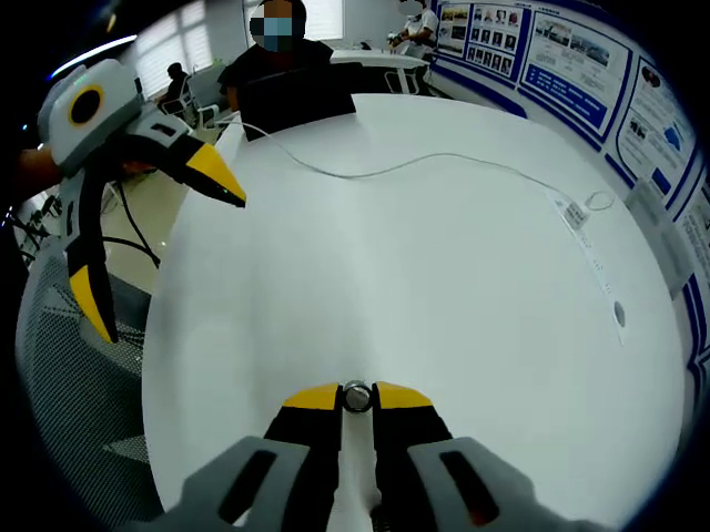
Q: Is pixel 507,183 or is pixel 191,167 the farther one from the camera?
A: pixel 507,183
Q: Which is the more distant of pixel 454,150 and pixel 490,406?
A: pixel 454,150
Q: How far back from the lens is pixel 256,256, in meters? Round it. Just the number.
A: 0.21
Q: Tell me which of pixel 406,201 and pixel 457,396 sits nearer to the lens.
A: pixel 457,396
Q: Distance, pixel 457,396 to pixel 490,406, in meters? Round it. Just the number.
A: 0.03
